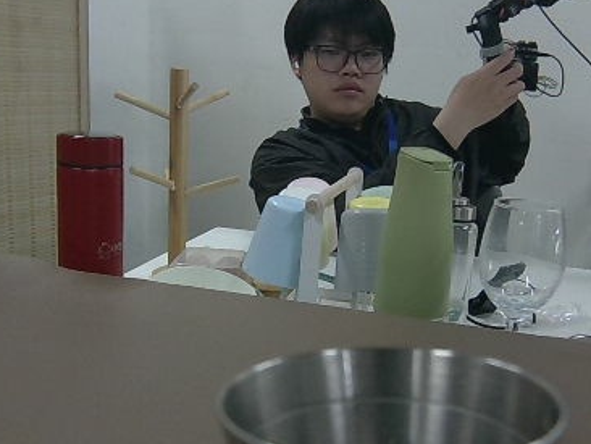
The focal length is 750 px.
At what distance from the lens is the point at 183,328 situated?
57.7 centimetres

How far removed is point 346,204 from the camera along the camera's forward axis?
34.19 inches

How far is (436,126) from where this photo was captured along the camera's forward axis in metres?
1.275

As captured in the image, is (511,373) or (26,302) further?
(26,302)

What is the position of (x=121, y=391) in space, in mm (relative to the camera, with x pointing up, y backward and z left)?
(-105, -464, 107)

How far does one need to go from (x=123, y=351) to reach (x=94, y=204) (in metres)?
0.246

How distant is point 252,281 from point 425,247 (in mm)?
235

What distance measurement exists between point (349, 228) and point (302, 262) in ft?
0.194

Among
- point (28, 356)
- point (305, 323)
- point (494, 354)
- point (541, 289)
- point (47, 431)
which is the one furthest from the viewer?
point (541, 289)

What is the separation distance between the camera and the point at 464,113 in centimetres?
124.6

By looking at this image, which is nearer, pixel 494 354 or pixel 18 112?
pixel 494 354

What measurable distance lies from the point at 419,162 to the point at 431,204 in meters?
0.039

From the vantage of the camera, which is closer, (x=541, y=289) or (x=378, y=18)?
(x=541, y=289)

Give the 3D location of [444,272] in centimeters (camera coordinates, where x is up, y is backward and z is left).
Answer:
(-4.6, -67.8, -13.6)

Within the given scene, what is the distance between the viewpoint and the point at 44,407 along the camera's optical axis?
438mm

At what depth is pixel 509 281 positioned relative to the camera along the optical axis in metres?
0.668

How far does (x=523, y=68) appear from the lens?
122.8 cm

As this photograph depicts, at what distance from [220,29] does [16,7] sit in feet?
3.252

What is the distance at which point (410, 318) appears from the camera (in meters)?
0.627

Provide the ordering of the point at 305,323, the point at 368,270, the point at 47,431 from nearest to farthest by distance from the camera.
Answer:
1. the point at 47,431
2. the point at 305,323
3. the point at 368,270

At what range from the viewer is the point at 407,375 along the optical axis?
262 mm

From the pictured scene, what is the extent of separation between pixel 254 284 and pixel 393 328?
0.850 ft

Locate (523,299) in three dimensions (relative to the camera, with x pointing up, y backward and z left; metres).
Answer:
(-0.070, -0.668, -0.205)
